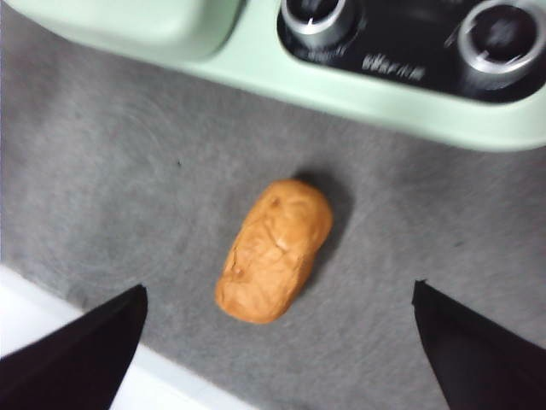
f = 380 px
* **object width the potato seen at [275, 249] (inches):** 1.9
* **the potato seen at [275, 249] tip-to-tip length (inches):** 3.5
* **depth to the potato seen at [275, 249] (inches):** 8.5
